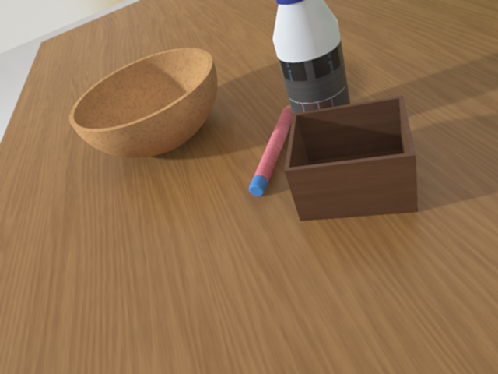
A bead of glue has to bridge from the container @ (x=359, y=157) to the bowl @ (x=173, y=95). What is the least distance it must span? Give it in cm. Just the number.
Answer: 10
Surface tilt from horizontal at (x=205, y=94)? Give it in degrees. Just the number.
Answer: 81
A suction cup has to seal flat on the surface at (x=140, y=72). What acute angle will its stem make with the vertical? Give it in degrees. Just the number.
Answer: 82
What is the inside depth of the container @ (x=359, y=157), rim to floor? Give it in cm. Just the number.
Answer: 4
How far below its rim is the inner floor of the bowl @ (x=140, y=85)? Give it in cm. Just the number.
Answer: 6
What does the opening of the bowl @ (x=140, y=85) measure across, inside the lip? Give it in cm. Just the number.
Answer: 14
